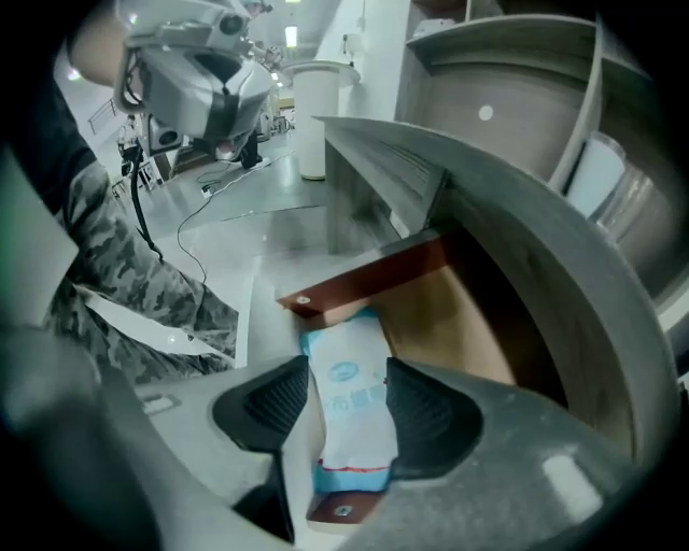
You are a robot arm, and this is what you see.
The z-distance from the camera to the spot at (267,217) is 80 centimeters.
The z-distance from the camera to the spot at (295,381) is 8 centimeters.
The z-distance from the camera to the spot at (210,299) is 40 centimeters.
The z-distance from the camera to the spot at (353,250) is 102 centimeters.
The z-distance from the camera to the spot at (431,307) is 15 centimeters.
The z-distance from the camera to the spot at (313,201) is 86 centimeters.
